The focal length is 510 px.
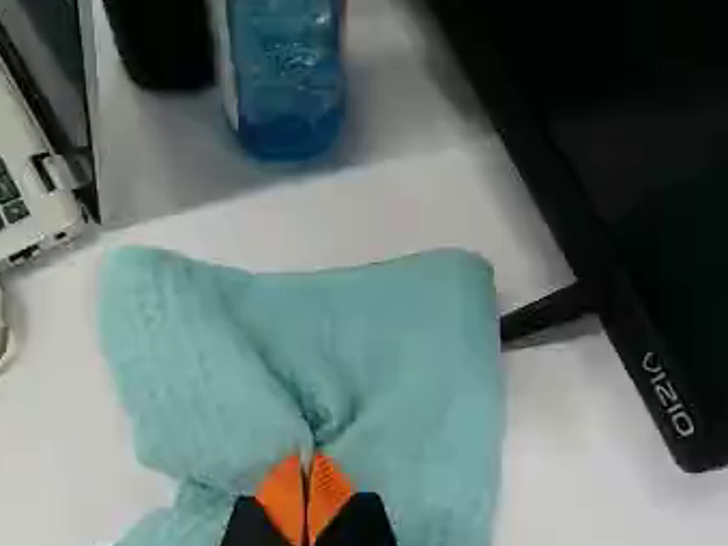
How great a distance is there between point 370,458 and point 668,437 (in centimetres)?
10.9

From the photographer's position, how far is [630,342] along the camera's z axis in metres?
0.206

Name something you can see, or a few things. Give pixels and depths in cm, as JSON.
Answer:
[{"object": "towel", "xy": [406, 370], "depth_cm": 21.6}]

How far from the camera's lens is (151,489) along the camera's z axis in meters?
0.205

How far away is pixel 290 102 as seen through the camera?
0.288 m

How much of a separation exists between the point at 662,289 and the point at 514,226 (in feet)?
0.376

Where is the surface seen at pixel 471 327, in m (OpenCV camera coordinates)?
(0.046, 0.024, 0.228)

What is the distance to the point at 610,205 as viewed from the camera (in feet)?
0.702

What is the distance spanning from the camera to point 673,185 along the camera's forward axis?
0.607 feet

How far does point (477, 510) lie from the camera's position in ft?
0.648

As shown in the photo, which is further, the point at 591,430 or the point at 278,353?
the point at 591,430

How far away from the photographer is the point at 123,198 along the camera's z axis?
29.4 centimetres

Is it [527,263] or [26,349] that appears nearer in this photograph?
[26,349]

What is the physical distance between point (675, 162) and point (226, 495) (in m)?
0.191

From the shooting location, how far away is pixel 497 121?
274mm

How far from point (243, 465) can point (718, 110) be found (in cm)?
18.4

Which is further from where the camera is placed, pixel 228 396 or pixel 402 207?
pixel 402 207

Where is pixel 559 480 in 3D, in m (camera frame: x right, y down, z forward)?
(0.087, 0.092, 0.224)
